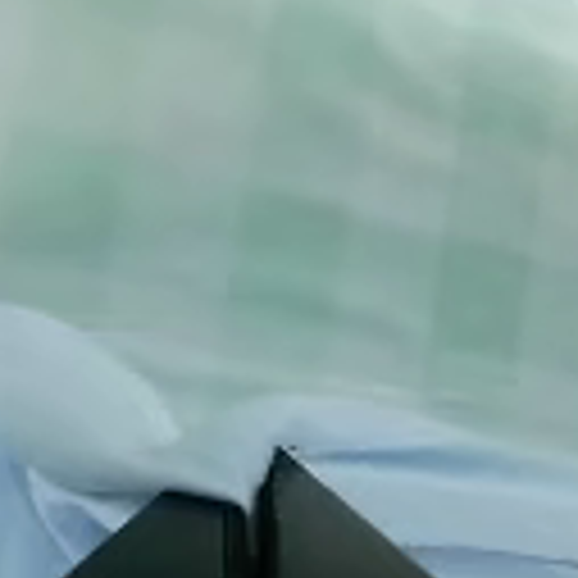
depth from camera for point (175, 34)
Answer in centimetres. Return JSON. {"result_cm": 35}
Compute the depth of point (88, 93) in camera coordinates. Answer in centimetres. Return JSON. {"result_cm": 33}
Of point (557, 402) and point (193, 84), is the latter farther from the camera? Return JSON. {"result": false}
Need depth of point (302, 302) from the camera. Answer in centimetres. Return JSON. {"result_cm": 36}
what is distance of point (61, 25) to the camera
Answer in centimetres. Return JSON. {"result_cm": 33}
